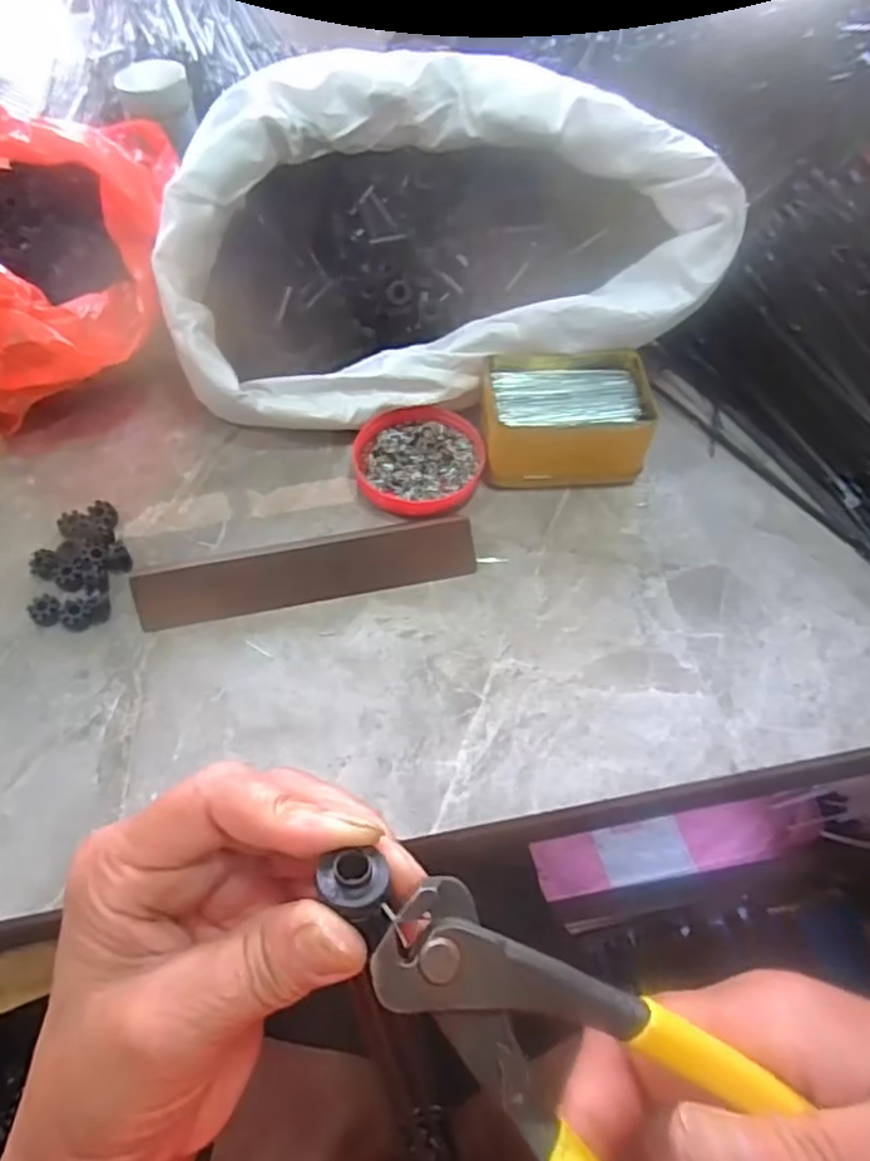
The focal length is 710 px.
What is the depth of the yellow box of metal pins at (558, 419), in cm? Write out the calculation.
Edges: (481, 419), (656, 419)
Real size: about 12.6 cm
Size in pixels = 656 - 481 = 175 px
Distance = focal length * real size / size in pixels = 710 * 12.6 / 175 = 51.1 cm
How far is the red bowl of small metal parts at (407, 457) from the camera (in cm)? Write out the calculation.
Edges: (351, 460), (485, 460)
Real size: about 9.6 cm
Size in pixels = 485 - 351 = 134 px
Distance = focal length * real size / size in pixels = 710 * 9.6 / 134 = 50.9 cm
